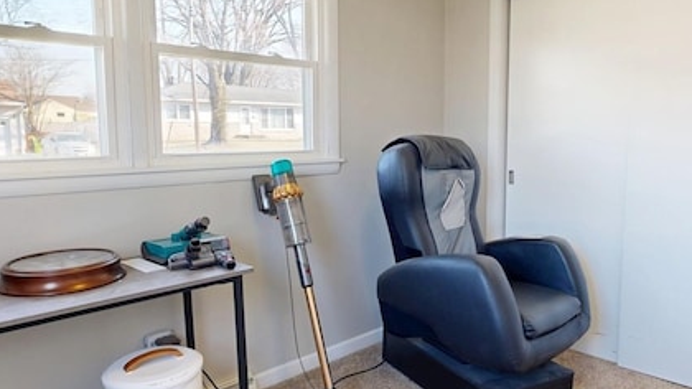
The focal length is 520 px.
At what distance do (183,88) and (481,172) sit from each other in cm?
177

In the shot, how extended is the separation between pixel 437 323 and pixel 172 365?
1033 millimetres

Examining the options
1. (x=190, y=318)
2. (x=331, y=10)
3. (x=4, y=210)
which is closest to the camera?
(x=4, y=210)

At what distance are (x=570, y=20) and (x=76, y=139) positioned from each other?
2.41 meters

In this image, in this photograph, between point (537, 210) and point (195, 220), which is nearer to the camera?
point (195, 220)

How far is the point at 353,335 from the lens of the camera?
9.61 feet

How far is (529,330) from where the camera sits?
1970mm

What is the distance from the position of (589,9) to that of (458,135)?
103cm

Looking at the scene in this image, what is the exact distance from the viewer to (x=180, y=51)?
221 cm

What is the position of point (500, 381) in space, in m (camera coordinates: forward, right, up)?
(2.10, 0.63, -0.76)

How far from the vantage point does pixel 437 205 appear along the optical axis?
2.52m

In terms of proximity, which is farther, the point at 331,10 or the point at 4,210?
the point at 331,10

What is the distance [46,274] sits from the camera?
1618 millimetres

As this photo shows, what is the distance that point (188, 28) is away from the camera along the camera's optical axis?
88.9 inches

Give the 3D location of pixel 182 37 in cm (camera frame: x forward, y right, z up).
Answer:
(224, -68, 66)

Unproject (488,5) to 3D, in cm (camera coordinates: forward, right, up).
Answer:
(300, 84, 111)

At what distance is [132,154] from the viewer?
208 centimetres

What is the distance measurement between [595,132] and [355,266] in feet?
4.85

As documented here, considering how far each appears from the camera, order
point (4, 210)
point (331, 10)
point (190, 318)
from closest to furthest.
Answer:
point (4, 210) < point (190, 318) < point (331, 10)

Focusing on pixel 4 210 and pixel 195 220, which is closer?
pixel 4 210

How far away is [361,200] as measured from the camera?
288 centimetres

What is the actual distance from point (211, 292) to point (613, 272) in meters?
2.02

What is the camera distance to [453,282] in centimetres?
203
